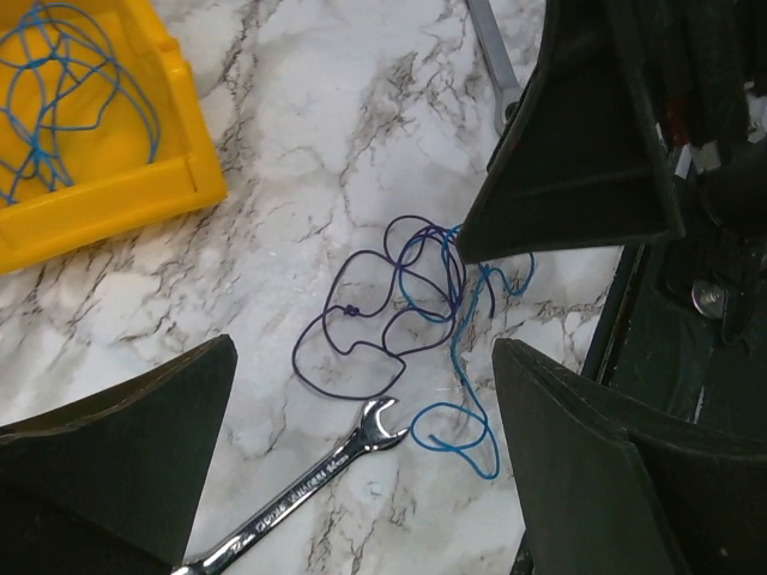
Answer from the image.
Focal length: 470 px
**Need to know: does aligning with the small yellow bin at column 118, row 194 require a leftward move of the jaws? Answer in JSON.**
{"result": true}

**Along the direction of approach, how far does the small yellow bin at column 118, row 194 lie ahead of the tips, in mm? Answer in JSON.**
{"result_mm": 105}

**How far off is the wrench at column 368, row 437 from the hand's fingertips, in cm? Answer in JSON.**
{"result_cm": 12.5}

